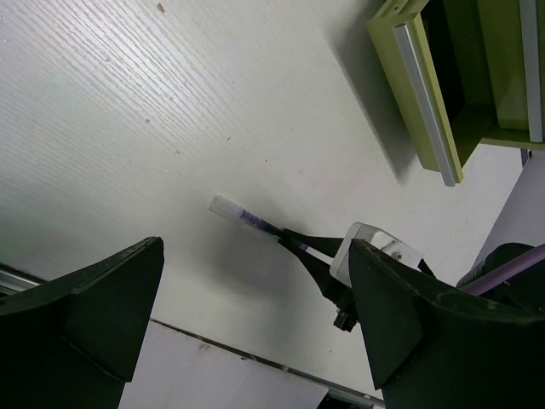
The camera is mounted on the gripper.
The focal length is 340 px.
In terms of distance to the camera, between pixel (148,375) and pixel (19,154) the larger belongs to pixel (148,375).
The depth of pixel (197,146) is 11.1 inches.
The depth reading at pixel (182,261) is 12.0 inches.
